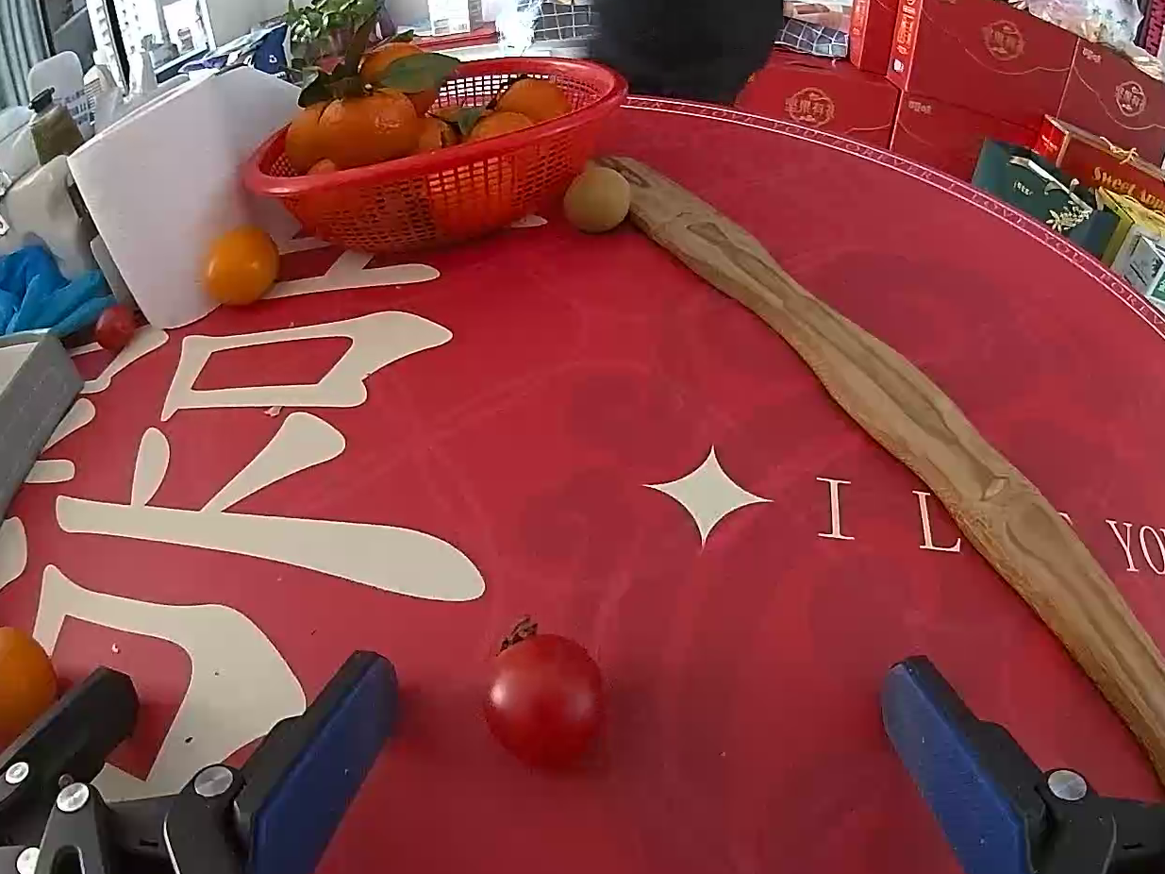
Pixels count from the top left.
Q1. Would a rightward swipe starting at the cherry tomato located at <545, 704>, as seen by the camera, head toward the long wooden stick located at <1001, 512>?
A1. yes

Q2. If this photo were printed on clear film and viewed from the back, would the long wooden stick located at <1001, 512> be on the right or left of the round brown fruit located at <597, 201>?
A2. left

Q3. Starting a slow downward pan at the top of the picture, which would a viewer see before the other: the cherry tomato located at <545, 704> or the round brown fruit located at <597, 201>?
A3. the round brown fruit

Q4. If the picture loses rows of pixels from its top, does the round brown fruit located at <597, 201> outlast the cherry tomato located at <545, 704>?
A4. no

